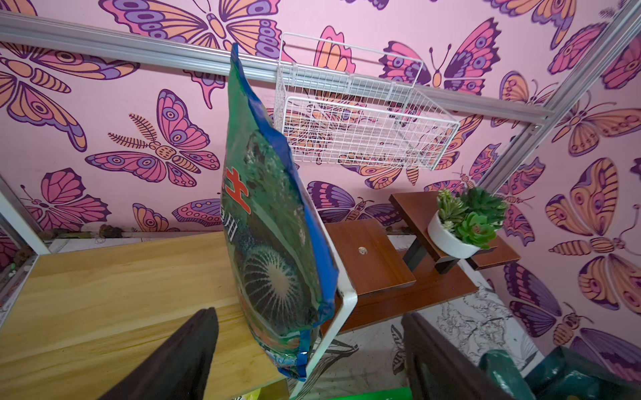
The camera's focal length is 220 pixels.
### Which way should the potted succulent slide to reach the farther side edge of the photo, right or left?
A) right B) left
B

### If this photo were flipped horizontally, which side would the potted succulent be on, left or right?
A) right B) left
B

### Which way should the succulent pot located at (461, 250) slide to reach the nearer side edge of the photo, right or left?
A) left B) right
B

